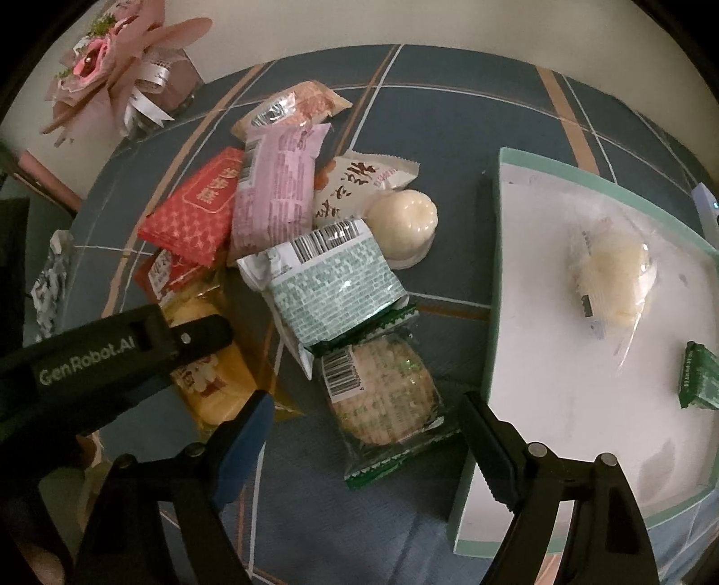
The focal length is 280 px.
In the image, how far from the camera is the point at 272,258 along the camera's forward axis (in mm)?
116

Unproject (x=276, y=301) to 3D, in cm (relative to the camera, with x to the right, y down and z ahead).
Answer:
(-3.9, -0.6, 12.0)

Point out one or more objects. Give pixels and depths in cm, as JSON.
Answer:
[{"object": "white tray", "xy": [516, 314], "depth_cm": 13.8}, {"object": "round rice cracker packet", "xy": [381, 396], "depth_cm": 12.4}]

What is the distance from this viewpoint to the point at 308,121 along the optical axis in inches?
7.85

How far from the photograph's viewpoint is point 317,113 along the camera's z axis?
19.6 cm

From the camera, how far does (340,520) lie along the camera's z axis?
0.125 meters

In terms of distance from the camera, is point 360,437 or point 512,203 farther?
point 512,203

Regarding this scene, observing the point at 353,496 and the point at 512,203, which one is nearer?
the point at 353,496

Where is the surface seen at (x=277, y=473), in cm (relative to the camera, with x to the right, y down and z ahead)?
(-5.1, 9.3, 13.9)

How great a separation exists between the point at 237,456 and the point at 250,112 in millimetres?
259

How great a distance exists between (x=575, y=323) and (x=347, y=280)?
136 millimetres

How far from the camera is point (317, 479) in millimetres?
135

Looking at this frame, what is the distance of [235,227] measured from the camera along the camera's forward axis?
0.144 metres

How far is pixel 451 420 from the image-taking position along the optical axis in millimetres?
131

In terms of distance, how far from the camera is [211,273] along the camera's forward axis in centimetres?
15.8

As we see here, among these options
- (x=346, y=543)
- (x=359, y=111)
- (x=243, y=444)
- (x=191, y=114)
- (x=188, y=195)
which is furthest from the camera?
(x=191, y=114)

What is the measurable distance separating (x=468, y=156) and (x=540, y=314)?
127 mm

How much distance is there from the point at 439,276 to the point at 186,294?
0.521 feet
